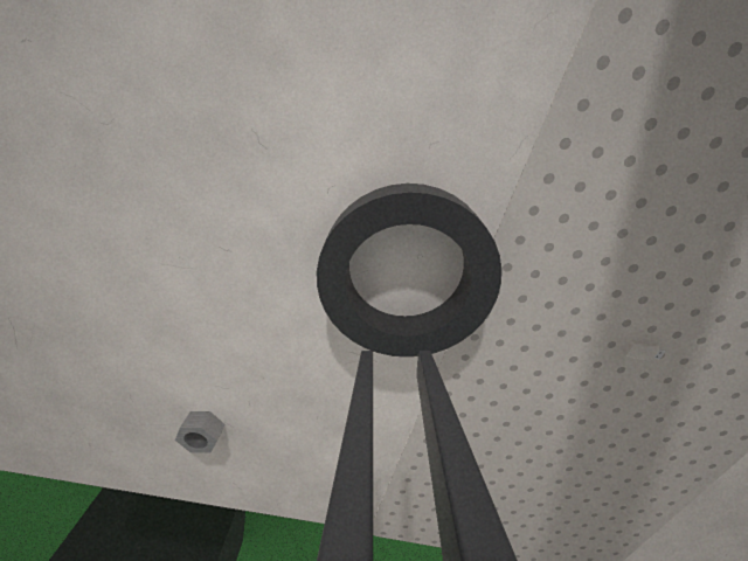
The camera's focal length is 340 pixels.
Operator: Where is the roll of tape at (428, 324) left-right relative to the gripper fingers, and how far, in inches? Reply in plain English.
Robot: Roughly 1.1 inches to the right for the roll of tape.
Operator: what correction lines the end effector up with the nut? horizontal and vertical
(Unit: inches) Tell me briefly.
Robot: Just 6.0 inches to the left and 5.6 inches down.
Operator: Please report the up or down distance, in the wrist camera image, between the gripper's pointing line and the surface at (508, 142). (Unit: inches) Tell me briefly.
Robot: 3.2 inches up in the wrist view.
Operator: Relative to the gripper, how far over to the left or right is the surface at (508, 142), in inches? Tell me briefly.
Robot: Just about 2.6 inches to the right.
